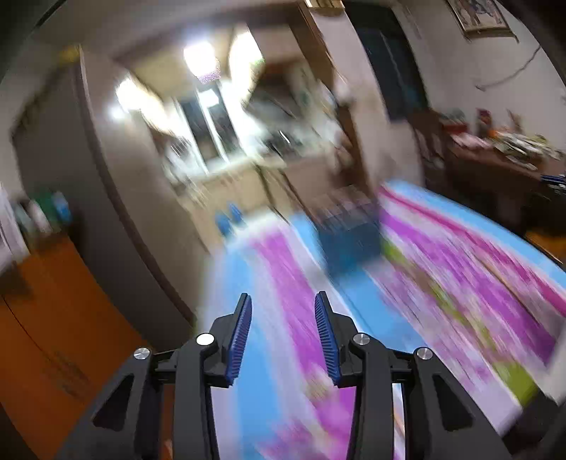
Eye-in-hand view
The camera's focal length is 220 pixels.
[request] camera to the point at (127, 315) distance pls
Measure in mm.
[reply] 781 mm.
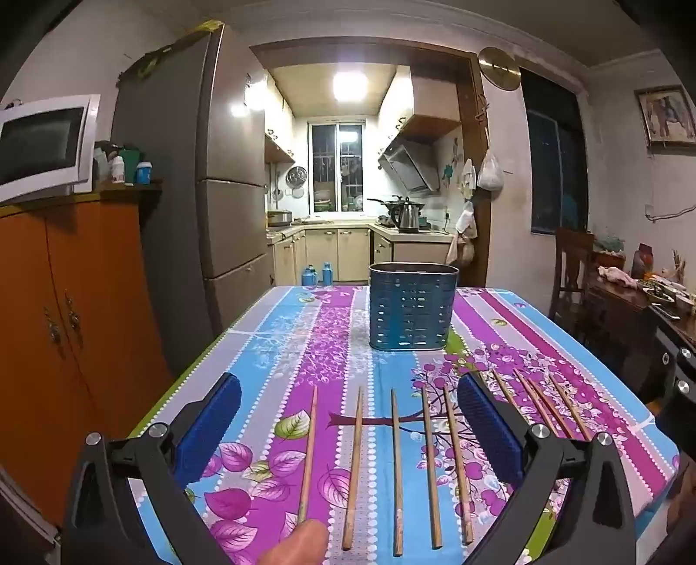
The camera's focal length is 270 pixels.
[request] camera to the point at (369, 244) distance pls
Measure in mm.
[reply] 3156 mm.
